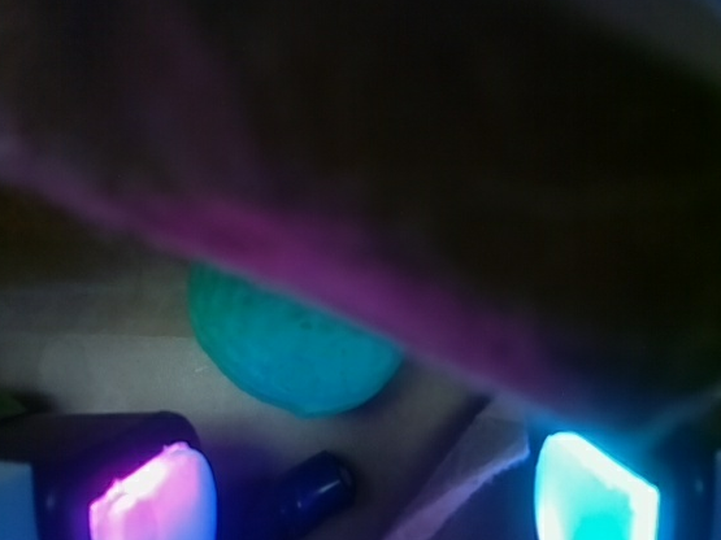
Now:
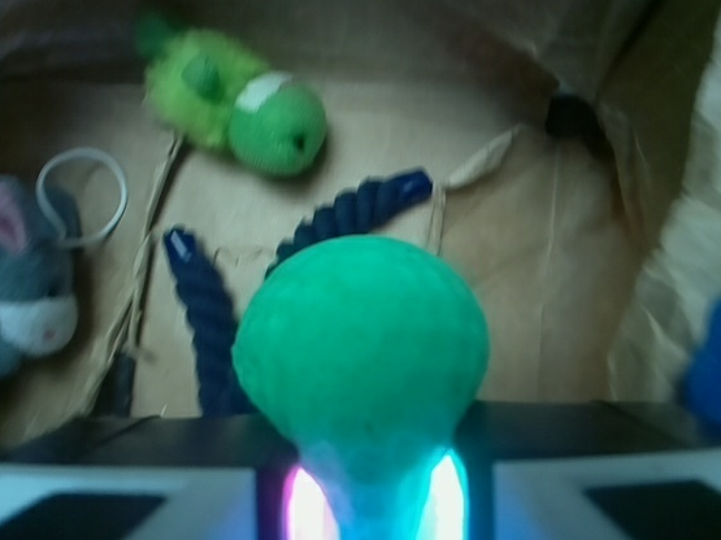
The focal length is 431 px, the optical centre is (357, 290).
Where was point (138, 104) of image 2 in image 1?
out of view
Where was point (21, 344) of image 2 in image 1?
out of view
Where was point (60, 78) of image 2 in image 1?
out of view
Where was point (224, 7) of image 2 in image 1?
out of view
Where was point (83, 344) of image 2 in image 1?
out of view
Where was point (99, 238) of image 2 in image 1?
out of view
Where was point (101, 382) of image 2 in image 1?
out of view
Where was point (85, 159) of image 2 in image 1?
out of view
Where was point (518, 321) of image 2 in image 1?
out of view
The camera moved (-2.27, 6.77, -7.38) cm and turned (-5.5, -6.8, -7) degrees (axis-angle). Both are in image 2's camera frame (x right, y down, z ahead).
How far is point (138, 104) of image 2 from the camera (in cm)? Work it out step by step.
Same point in image 1: out of view, so can't triangulate
Depth ~ 17.0 cm
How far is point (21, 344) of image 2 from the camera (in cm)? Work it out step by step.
Same point in image 1: out of view, so can't triangulate
Depth ~ 13.7 cm
